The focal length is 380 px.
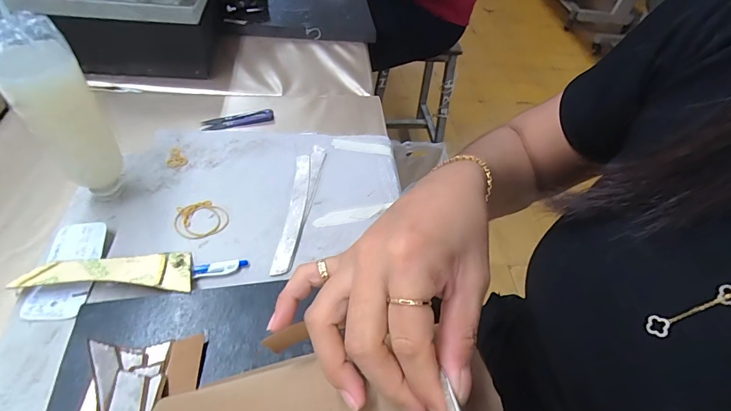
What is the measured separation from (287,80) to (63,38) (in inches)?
13.65

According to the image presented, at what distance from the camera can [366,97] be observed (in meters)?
0.64

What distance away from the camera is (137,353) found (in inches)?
12.53

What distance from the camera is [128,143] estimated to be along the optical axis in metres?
0.52

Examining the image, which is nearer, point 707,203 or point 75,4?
point 707,203

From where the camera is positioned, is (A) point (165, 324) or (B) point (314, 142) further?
(B) point (314, 142)

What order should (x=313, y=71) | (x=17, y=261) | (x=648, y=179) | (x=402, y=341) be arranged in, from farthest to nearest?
1. (x=313, y=71)
2. (x=17, y=261)
3. (x=648, y=179)
4. (x=402, y=341)

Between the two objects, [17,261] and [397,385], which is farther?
[17,261]

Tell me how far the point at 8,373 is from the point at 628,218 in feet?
1.56

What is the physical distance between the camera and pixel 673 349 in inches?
6.84

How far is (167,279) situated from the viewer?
37.1cm

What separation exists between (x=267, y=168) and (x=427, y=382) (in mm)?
390

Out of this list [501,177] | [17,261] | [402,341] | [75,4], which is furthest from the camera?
[75,4]

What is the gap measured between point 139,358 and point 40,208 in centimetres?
24.2

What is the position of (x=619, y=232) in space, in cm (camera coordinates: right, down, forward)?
(13.4, 1.4, 20.1)

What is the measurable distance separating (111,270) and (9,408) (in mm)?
125

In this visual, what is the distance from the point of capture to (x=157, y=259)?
0.39 m

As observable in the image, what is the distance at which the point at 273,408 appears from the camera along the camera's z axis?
20.1 centimetres

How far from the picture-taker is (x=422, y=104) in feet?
5.47

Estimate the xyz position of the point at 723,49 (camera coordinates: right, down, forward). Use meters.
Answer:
(0.180, -0.078, 0.192)

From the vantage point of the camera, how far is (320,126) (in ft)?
1.90

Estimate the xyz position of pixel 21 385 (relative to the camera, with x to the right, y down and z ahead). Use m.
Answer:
(-0.285, 0.150, 0.318)

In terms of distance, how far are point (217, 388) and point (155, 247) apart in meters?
0.23
